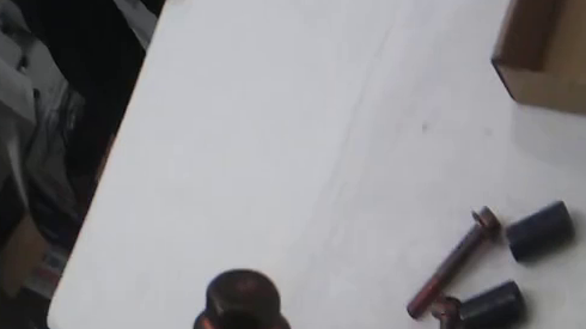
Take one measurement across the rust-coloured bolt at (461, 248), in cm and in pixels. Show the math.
True span ≈ 7.2 cm
Edges: (407, 307), (493, 214)
Span in pixels = √((493 − 407)² + (307 − 214)²) = 127 px
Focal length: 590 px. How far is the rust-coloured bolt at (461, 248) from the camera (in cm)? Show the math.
Depth = focal length × true span ÷ span in pixels = 590 × 7.2 ÷ 127 = 33.4 cm
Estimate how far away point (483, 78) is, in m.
0.394
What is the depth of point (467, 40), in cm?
41.5
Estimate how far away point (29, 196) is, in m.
1.498
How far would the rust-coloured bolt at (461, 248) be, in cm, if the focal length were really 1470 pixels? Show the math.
Depth = focal length × true span ÷ span in pixels = 1470 × 7.2 ÷ 127 = 83.3 cm
